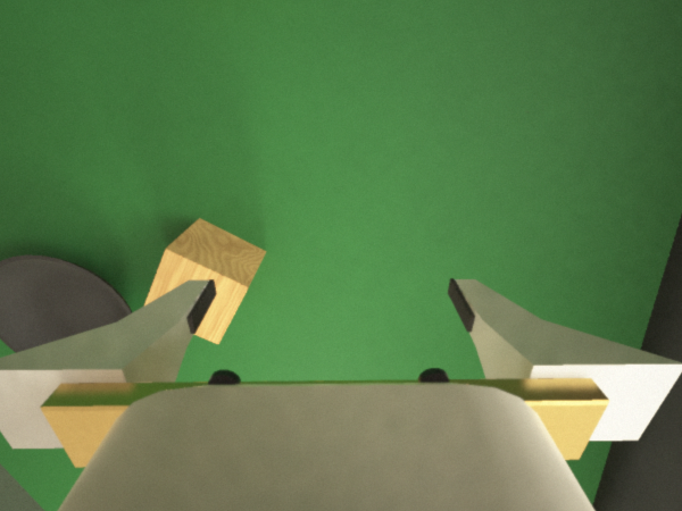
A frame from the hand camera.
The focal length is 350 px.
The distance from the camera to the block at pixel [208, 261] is 19.7 centimeters.
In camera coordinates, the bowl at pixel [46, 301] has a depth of 25.8 centimeters.
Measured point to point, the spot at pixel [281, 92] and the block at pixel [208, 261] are 10.4 centimeters apart.
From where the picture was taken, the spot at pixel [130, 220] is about 23.3 centimeters away.
